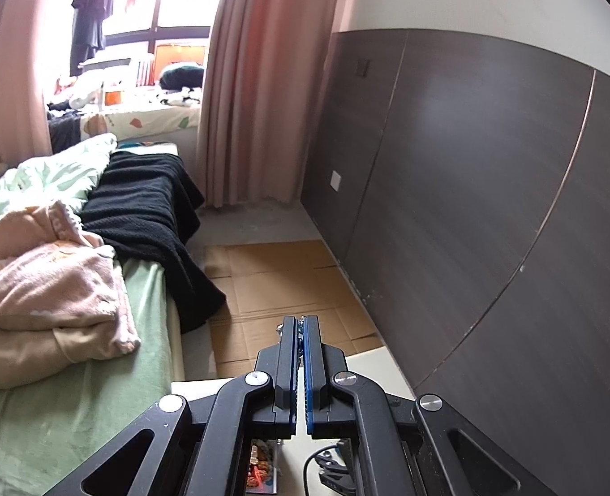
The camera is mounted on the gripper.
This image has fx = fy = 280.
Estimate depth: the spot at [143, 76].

1.58 m

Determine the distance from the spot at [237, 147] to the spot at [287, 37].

0.68 m

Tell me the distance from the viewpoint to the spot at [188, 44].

1.61 m

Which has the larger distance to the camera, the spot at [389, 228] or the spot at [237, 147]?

the spot at [237, 147]

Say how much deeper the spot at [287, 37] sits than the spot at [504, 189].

0.58 m

